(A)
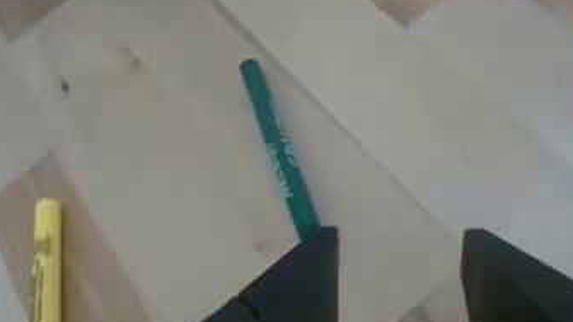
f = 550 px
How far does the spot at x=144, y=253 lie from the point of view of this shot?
0.210 m
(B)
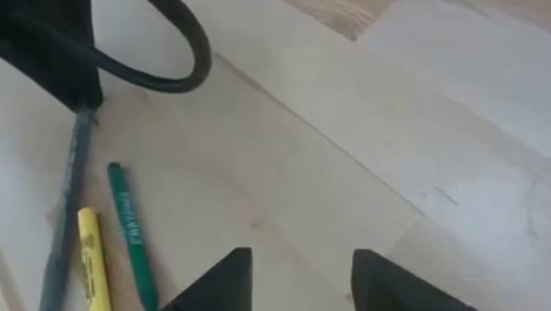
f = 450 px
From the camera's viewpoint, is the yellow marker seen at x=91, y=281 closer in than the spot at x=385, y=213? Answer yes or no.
no
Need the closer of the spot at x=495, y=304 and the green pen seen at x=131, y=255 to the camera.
the spot at x=495, y=304
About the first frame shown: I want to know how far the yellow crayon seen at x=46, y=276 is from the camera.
0.212 m
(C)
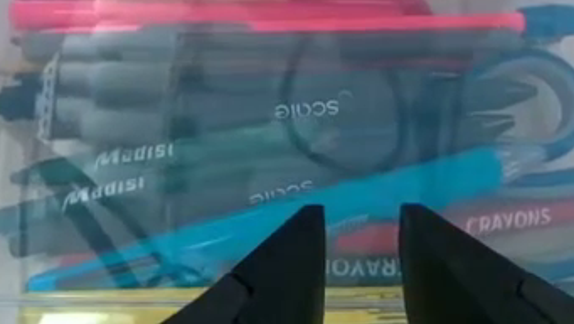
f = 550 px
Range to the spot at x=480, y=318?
0.066 m
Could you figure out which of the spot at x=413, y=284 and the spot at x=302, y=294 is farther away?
the spot at x=413, y=284
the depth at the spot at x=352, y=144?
0.163 m
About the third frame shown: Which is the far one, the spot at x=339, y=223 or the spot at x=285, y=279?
the spot at x=339, y=223
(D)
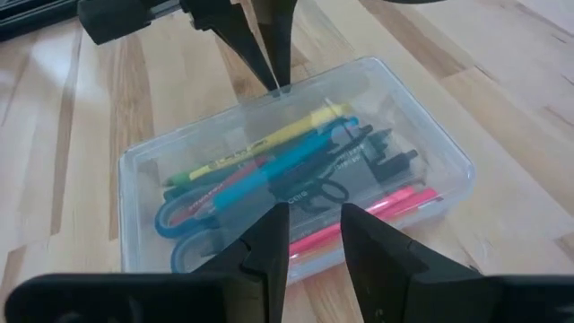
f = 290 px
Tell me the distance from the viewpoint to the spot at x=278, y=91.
0.219 m
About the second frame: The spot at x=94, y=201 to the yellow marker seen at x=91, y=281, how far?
0.048 m
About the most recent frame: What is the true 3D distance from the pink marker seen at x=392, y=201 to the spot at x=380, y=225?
0.123 m
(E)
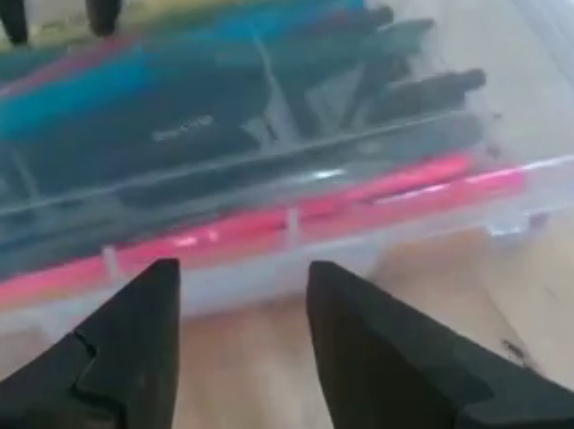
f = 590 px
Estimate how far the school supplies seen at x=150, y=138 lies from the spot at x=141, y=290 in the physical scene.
0.086 m
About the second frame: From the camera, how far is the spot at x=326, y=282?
0.173 m
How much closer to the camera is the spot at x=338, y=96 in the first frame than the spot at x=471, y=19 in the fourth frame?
0.091 m
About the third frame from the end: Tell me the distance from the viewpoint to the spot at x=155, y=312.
0.144 m
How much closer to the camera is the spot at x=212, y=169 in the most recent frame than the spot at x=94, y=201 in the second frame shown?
0.074 m
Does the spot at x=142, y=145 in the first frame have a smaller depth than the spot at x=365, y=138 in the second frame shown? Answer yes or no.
no
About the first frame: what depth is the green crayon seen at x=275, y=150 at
0.206 m
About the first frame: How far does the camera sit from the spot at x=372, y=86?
0.204 m
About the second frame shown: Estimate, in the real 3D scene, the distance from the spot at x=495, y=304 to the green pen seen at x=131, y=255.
0.155 m
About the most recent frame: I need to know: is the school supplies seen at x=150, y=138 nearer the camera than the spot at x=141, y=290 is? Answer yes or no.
no
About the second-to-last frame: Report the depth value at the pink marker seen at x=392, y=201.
0.199 m
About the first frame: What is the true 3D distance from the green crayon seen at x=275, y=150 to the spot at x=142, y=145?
0.059 m
